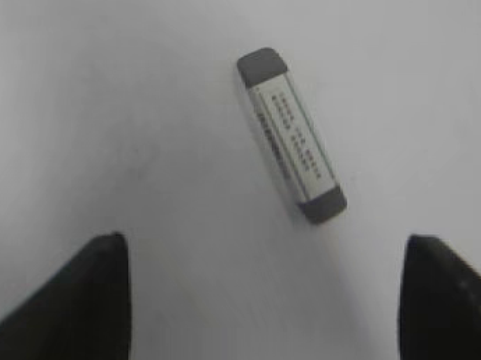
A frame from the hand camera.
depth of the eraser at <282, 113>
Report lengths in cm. Approximately 24.7 centimeters.
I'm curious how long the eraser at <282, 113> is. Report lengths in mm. 67 millimeters or so.
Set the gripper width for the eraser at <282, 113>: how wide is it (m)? Just about 0.018 meters.
